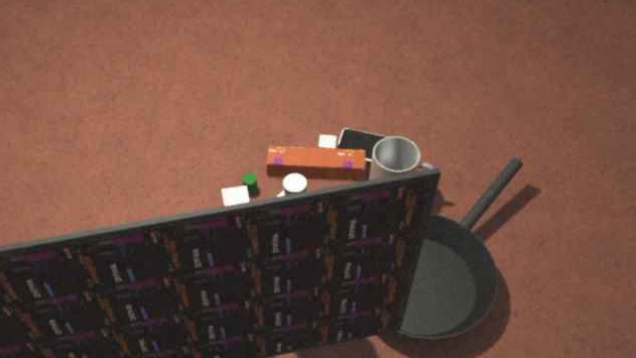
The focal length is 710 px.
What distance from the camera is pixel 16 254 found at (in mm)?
692

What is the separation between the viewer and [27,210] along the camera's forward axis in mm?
1267

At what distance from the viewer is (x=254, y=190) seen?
129.2cm

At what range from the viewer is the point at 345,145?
137.5cm

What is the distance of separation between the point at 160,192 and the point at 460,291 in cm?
56.2

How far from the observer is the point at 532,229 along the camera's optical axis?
1272 mm

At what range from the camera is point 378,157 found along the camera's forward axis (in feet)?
4.200

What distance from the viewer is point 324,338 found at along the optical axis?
3.283 feet

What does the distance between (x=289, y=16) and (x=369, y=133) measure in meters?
0.402

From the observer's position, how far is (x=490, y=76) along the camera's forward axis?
1519 mm

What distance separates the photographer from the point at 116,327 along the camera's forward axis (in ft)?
2.767

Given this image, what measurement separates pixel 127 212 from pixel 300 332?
18.34 inches

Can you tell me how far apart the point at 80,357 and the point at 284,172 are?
1.830 feet

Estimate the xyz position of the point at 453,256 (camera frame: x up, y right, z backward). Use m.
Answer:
(-0.133, 0.230, -1.226)

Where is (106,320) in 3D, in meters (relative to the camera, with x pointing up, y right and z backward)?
(-0.168, -0.251, -0.825)

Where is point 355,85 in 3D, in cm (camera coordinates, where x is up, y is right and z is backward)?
(19.5, 7.7, -149.3)

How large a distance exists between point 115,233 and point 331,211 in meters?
0.228
